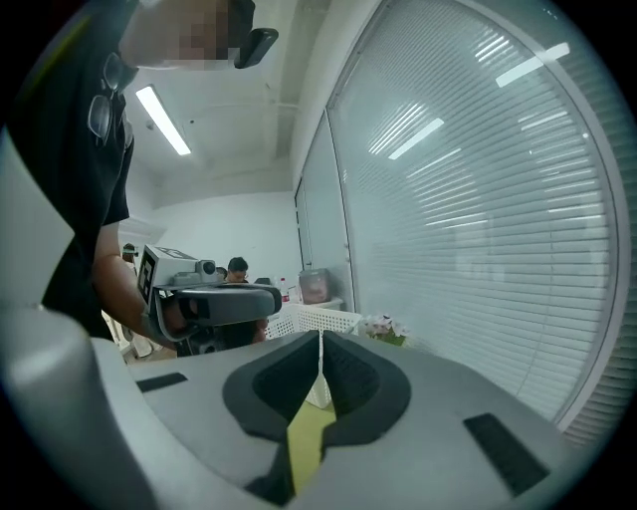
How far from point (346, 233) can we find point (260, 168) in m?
2.846

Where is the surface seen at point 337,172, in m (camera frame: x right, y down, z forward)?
(0.123, -0.590, 0.993)

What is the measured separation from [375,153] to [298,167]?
1.918m

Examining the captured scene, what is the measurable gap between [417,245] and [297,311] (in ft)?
1.880

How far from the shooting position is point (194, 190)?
241.8cm

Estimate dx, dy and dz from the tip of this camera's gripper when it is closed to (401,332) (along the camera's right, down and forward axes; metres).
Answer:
(0.266, 0.192, 0.311)

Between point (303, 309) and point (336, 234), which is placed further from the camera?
point (336, 234)

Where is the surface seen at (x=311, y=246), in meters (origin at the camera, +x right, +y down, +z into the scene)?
(-0.130, -0.123, 2.040)

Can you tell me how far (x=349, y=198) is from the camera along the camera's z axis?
91.6 cm

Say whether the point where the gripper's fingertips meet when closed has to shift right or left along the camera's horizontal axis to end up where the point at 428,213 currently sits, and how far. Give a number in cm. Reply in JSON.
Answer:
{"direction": "right", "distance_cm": 37.0}

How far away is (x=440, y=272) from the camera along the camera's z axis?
16.41 inches

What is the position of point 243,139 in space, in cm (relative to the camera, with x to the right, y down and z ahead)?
(-145.9, -218.6, 225.2)

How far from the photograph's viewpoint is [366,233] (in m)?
0.798

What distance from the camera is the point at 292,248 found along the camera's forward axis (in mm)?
2921

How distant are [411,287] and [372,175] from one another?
1.800ft

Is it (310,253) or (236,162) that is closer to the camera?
(310,253)

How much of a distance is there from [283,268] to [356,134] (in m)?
2.527

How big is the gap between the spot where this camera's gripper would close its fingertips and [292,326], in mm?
630

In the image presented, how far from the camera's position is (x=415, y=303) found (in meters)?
0.527

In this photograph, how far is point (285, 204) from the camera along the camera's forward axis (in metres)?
2.903

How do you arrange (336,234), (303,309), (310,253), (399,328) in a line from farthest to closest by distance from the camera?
(310,253) → (336,234) → (303,309) → (399,328)

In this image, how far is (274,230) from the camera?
9.319ft

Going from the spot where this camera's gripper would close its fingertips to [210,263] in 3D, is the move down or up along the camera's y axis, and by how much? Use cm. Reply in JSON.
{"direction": "up", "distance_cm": 4.2}

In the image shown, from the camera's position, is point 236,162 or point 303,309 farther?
point 236,162

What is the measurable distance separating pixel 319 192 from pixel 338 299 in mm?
1015

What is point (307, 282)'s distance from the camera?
1.172 metres

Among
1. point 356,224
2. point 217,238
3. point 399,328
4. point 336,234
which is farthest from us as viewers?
point 217,238
